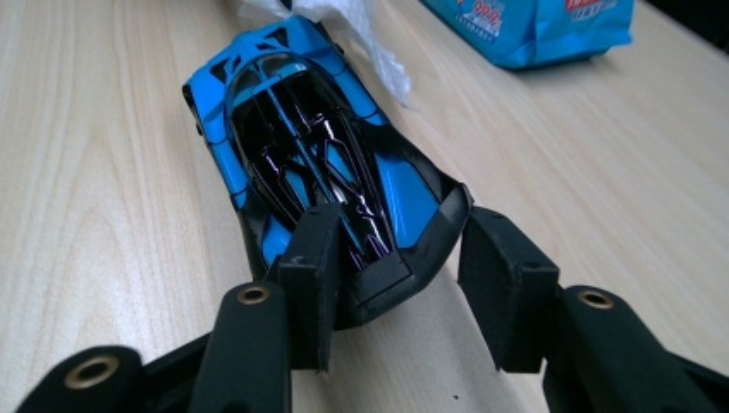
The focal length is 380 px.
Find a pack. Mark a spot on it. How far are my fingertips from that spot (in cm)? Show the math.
Where the fingertips would meet: pixel (393, 228), depth ≈ 11.2 cm
Pack: pixel (533, 26), depth ≈ 23.5 cm
Ahead = object depth - fingertip depth = 23.5 - 11.2 = 12.3 cm
Right of the fingertips ≈ 9.9 cm
Down from the fingertips ≈ -12.0 cm
Distance = √(ahead² + right² + down²) = √(12.3² + 9.9² + (-12.0)²) = 19.8 cm
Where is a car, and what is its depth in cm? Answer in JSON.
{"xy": [293, 121], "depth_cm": 11.2}
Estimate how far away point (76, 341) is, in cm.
11.2
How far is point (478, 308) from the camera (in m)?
0.09
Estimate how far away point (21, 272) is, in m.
0.12
